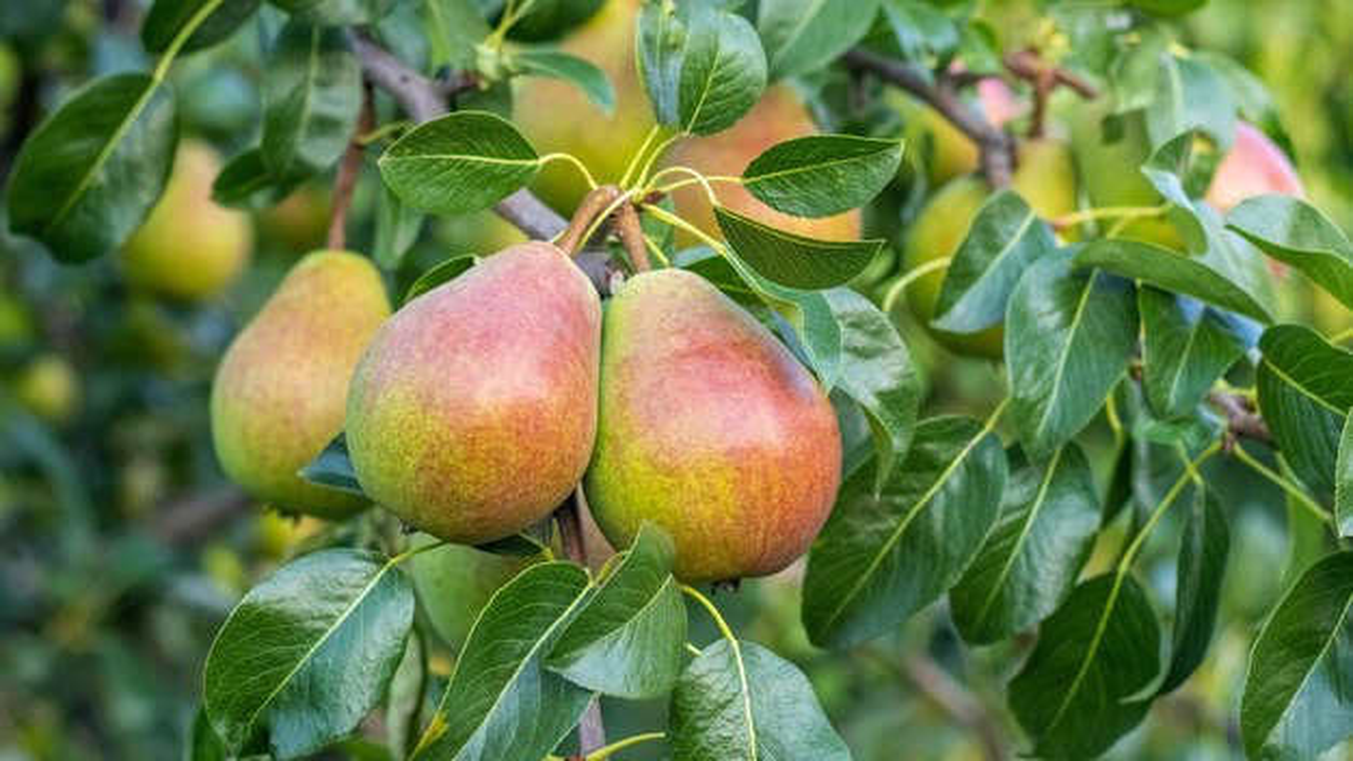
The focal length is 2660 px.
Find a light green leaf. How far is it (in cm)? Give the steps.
Position in the image: (459, 163)
Edge pixels: (381, 174), (534, 154)
Apparent size = sqrt((534 - 381)^2 + (174 - 154)^2) = 154 px
Real size ≈ 4.4 cm
Depth = focal length * real size / apparent size = 2660 * 4.4 / 154 = 76.0 cm
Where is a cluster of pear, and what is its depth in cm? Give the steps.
Position in the image: (537, 407)
Edge pixels: (221, 368), (839, 446)
Apparent size = sqrt((839 - 221)^2 + (446 - 368)^2) = 623 px
Real size ≈ 17.0 cm
Depth = focal length * real size / apparent size = 2660 * 17.0 / 623 = 72.6 cm
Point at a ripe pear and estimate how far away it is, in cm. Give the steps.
Position in the image: (707, 433)
Edge pixels: (640, 275), (768, 573)
Apparent size = sqrt((768 - 640)^2 + (573 - 275)^2) = 324 px
Real size ≈ 8.9 cm
Depth = focal length * real size / apparent size = 2660 * 8.9 / 324 = 73.1 cm
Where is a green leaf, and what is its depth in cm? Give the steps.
Position in the image: (904, 532)
Edge pixels: (811, 638), (990, 433)
Apparent size = sqrt((990 - 811)^2 + (638 - 433)^2) = 272 px
Real size ≈ 8.9 cm
Depth = focal length * real size / apparent size = 2660 * 8.9 / 272 = 87.0 cm
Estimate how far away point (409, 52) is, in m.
0.987
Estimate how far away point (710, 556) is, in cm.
73.0
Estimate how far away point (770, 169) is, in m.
0.767
